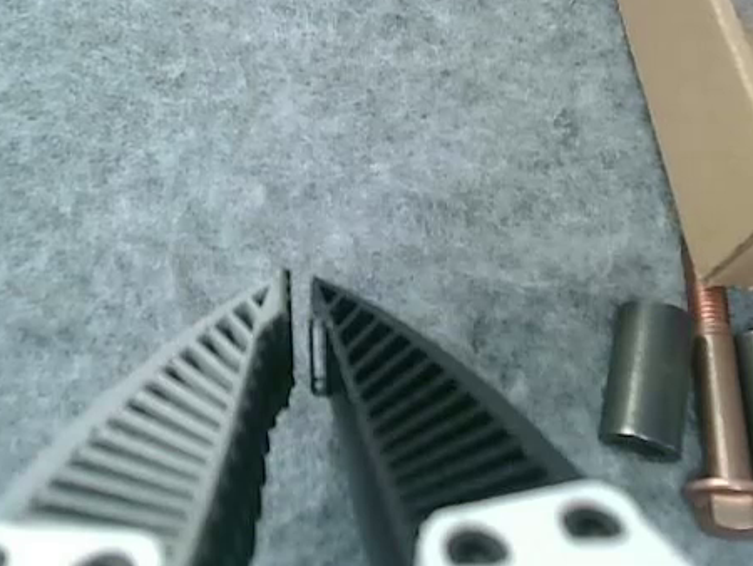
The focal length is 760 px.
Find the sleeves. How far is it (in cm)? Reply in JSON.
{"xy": [646, 375], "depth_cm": 16.1}
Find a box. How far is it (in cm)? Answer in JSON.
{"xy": [715, 111], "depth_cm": 17.5}
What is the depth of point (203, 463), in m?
0.09
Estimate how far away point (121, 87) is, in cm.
19.4
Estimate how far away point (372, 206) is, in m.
0.19
